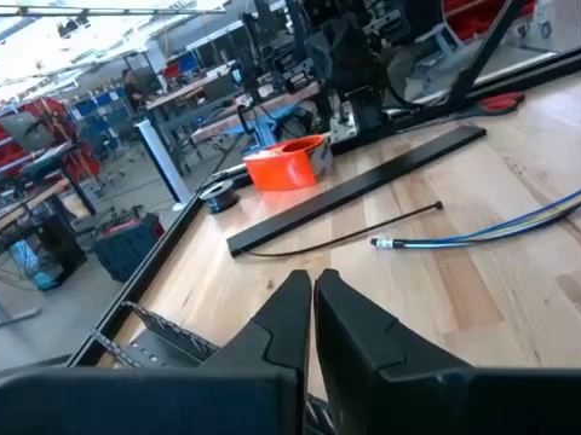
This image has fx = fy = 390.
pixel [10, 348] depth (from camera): 104.0 inches
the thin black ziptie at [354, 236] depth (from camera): 18.1 inches
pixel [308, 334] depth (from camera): 2.7 inches
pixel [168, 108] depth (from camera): 154.9 inches
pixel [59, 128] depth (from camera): 163.8 inches
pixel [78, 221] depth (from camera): 150.5 inches
